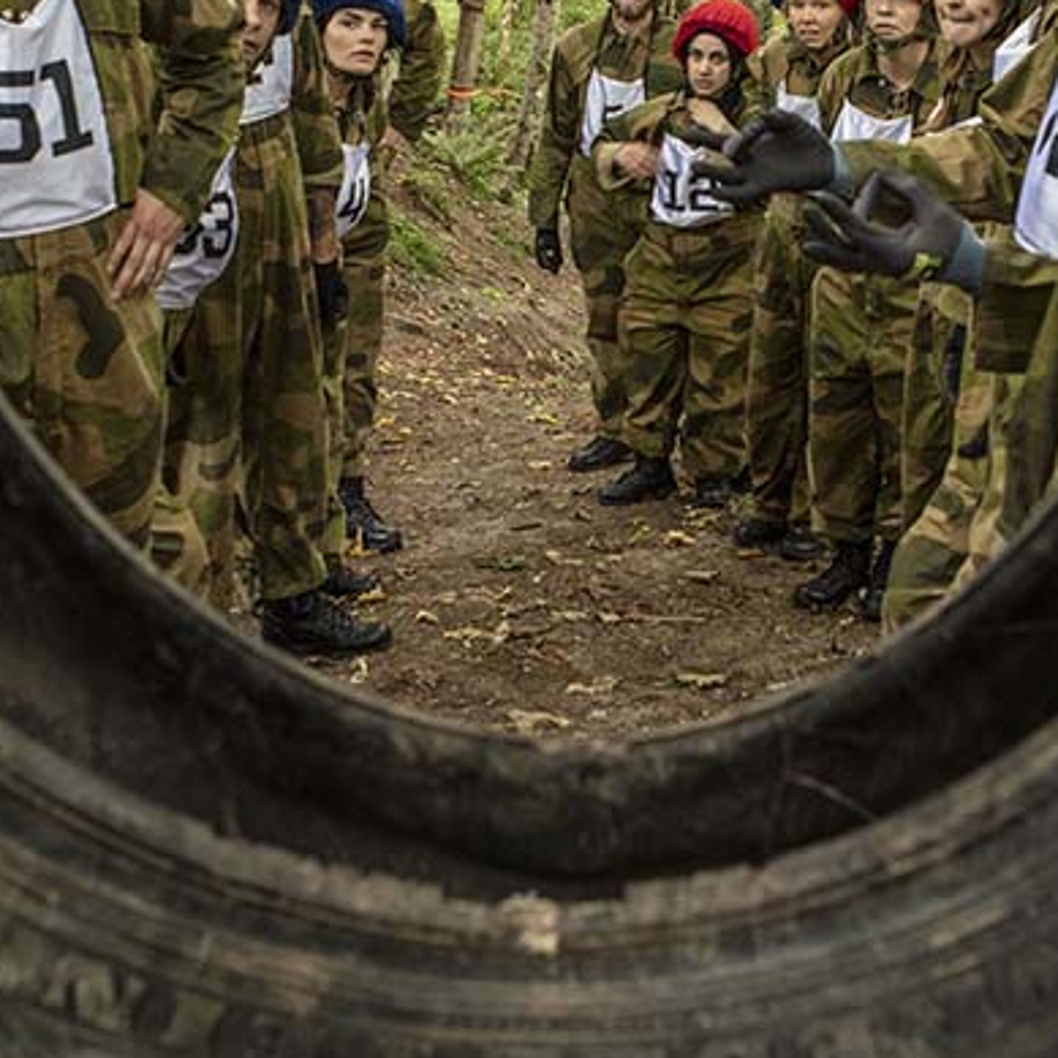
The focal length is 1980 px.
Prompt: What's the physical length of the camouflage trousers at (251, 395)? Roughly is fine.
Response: Roughly 87 centimeters

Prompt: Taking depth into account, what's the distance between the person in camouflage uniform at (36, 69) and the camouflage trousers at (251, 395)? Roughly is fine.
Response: Roughly 116 centimeters

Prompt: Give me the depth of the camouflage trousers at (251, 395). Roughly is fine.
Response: Roughly 356 centimeters

